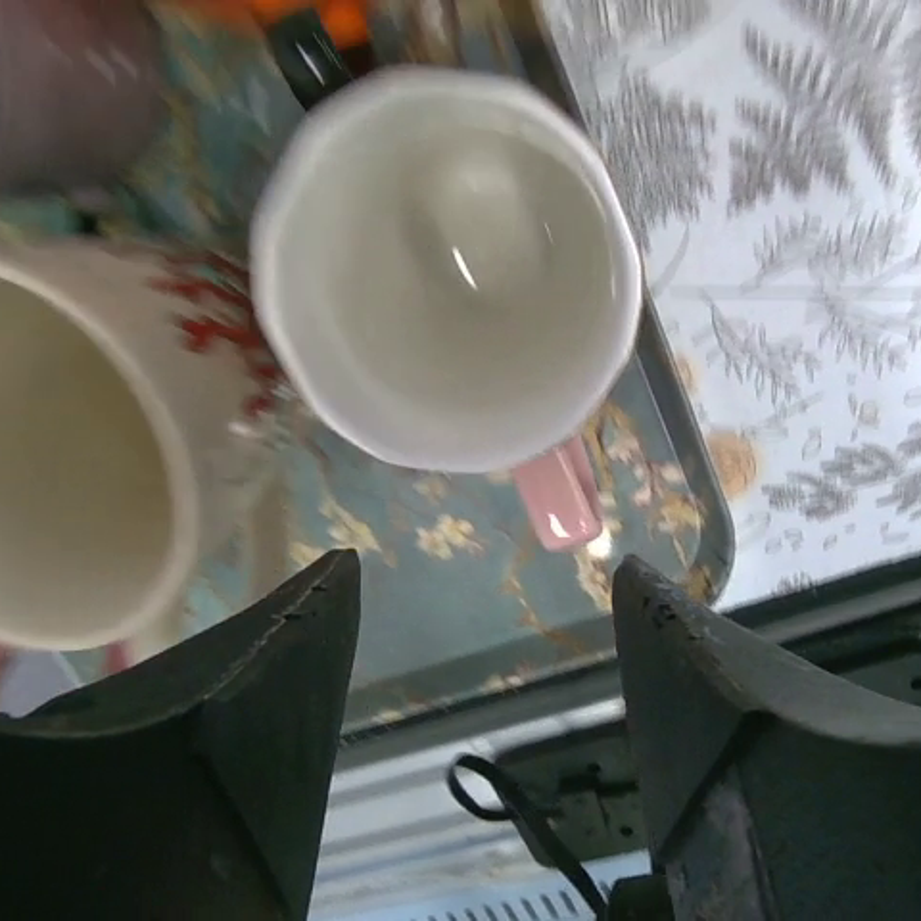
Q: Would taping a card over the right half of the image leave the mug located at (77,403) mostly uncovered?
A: yes
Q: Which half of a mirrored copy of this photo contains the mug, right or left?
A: right
